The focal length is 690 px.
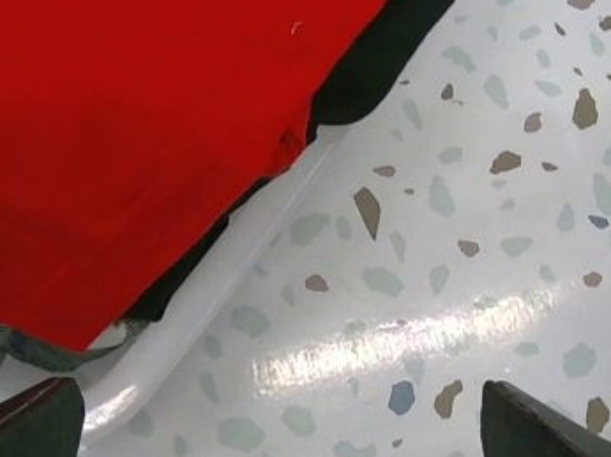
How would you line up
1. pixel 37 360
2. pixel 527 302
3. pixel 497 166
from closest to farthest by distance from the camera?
pixel 37 360
pixel 527 302
pixel 497 166

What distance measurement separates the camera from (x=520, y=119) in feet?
1.202

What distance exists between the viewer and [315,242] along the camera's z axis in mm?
330

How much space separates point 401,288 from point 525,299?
0.205 ft

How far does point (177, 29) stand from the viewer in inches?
6.96

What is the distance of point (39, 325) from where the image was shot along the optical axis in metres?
0.183

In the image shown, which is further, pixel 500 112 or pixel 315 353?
pixel 500 112

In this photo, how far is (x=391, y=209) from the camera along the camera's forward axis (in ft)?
1.118

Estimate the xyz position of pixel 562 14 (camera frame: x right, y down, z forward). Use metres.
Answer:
(0.144, -0.119, 0.392)

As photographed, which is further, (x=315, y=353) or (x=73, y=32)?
(x=315, y=353)

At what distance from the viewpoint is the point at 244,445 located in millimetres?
296

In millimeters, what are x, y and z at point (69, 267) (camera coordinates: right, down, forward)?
(-60, 10, 177)

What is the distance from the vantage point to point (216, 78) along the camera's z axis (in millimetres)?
176

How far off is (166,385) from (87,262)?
0.449 ft

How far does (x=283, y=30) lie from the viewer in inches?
7.35

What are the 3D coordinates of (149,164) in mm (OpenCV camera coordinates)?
(-38, -15, 170)

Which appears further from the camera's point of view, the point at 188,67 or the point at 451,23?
the point at 451,23

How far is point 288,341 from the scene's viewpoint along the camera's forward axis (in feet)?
1.027

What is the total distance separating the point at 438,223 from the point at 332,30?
0.168 meters

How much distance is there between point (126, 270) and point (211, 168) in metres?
0.037

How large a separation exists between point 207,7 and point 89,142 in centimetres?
4.8

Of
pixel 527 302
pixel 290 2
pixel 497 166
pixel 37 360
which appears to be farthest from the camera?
pixel 497 166

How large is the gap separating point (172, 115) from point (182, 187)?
0.059 ft
